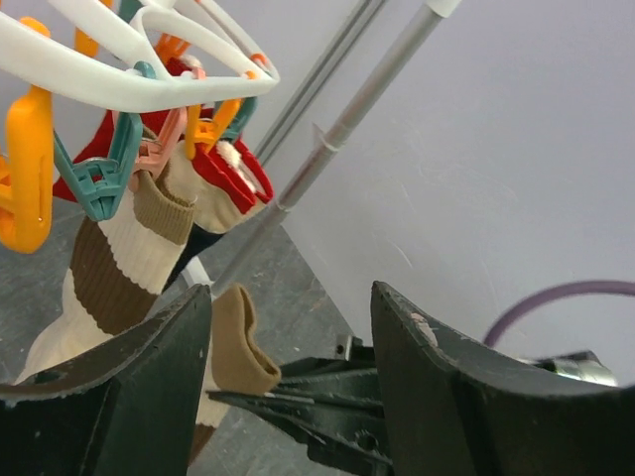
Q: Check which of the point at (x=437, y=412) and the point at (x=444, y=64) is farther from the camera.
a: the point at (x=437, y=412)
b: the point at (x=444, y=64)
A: b
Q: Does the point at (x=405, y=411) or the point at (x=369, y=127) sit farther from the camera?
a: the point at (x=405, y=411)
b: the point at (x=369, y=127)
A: b
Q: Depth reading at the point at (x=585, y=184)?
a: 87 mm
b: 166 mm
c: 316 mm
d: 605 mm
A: d
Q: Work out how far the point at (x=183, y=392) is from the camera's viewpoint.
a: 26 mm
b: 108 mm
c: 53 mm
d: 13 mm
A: b
